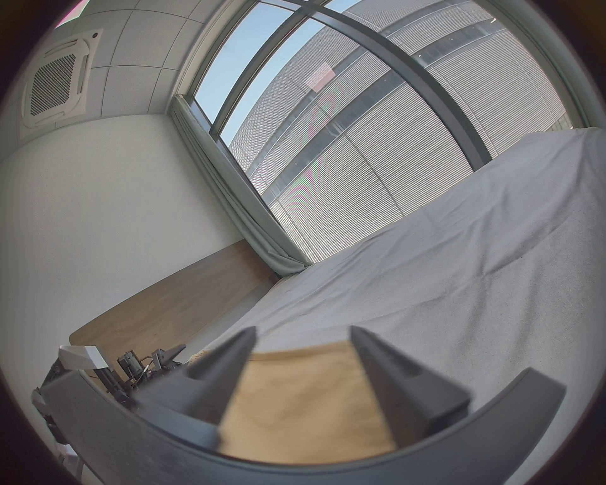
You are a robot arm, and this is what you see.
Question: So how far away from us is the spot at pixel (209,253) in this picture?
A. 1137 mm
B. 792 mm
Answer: A. 1137 mm

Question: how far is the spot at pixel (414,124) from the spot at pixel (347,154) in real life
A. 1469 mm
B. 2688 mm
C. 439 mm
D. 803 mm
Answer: C. 439 mm

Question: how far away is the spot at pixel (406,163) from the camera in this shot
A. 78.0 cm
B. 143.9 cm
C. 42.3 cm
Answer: A. 78.0 cm

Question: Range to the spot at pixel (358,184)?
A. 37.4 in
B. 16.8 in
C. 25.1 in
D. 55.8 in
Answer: A. 37.4 in

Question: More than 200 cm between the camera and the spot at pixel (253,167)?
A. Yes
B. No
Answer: B. No

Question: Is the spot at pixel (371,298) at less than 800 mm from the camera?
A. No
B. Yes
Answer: B. Yes

